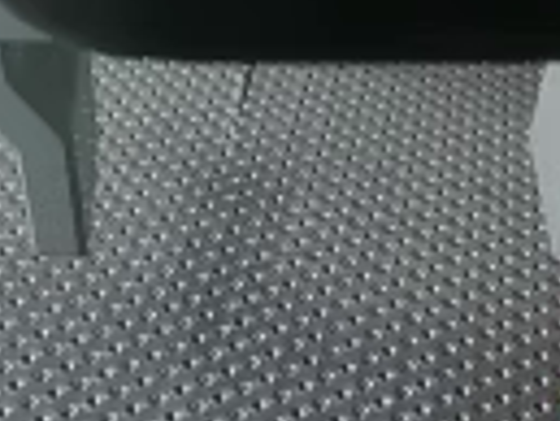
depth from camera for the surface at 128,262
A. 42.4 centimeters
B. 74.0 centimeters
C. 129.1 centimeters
B.
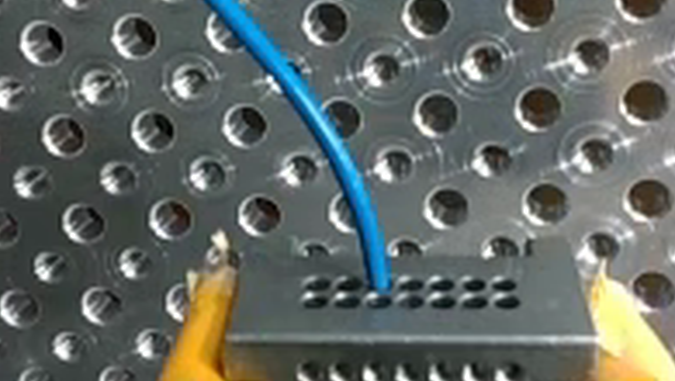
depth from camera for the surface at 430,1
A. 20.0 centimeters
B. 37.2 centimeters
A.
